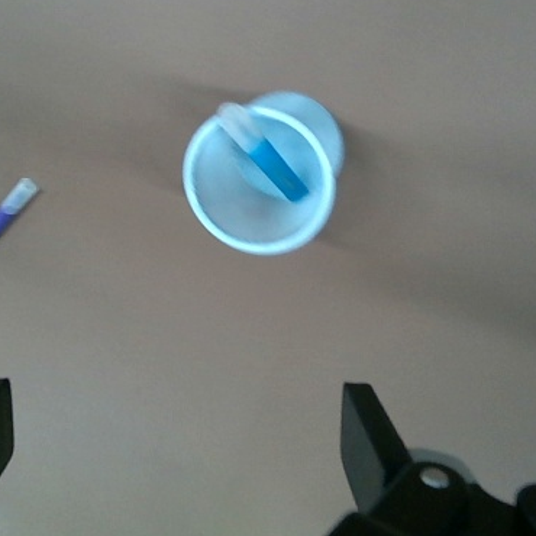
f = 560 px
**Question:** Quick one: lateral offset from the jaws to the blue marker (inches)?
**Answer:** 1.7 to the right

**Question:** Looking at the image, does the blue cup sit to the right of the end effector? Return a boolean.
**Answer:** true

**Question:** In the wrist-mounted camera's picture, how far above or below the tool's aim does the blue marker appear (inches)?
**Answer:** 2.2 up

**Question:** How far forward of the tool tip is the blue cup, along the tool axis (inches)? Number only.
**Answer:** 10.5

